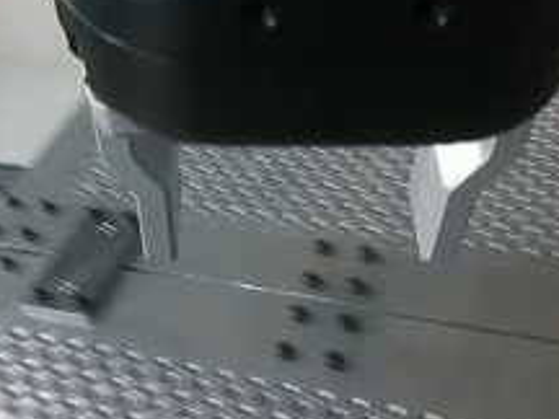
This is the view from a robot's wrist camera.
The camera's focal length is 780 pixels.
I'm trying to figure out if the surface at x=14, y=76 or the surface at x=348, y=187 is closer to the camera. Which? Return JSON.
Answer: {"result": "surface at x=348, y=187"}
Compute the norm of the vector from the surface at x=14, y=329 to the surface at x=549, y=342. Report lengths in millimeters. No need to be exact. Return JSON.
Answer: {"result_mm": 327}
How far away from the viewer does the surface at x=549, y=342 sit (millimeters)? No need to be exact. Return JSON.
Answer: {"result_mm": 466}
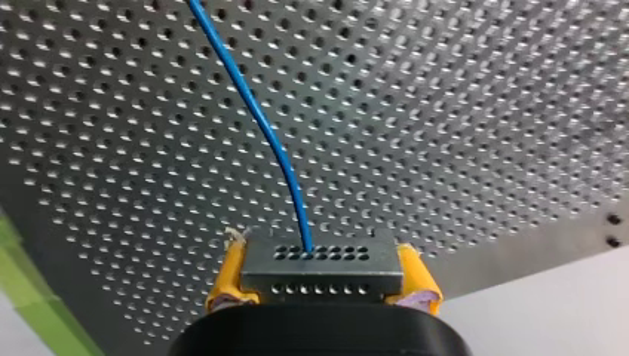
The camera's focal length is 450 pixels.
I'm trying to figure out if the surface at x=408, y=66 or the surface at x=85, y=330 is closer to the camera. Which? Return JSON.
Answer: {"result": "surface at x=408, y=66"}
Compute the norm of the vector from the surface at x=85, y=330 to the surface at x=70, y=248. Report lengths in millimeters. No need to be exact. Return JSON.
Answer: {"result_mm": 100}
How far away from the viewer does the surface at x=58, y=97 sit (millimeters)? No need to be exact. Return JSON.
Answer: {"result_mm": 328}
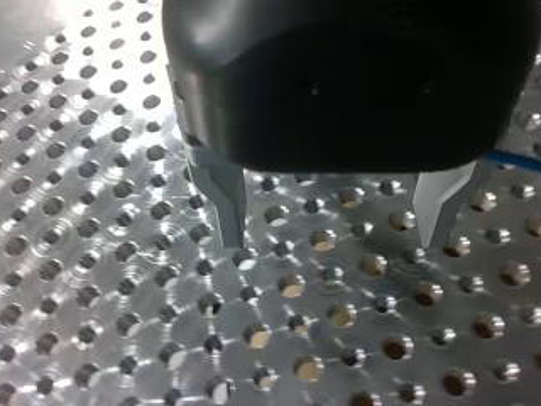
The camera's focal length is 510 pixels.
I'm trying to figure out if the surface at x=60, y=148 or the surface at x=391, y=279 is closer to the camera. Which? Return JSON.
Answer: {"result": "surface at x=391, y=279"}
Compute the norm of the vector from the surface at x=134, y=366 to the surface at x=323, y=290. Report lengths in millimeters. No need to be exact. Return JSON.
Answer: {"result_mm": 67}
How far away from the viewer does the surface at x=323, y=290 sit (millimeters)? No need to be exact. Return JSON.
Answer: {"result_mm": 172}
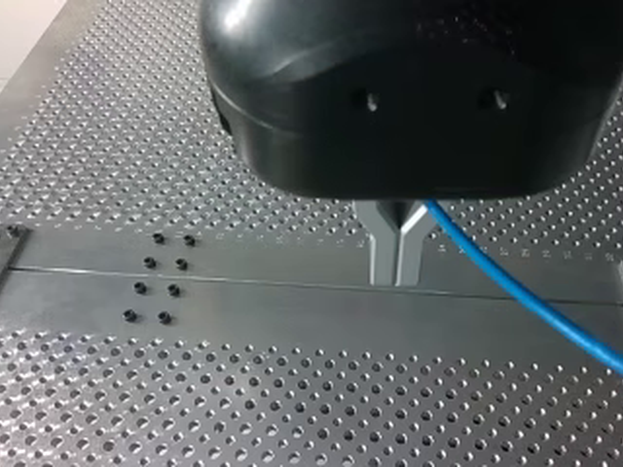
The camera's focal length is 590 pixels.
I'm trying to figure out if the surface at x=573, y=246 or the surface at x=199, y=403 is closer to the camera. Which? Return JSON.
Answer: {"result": "surface at x=199, y=403"}
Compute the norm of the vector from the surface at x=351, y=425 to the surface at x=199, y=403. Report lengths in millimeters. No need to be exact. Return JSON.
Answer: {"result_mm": 122}
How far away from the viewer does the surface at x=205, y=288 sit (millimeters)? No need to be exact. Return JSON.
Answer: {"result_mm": 547}
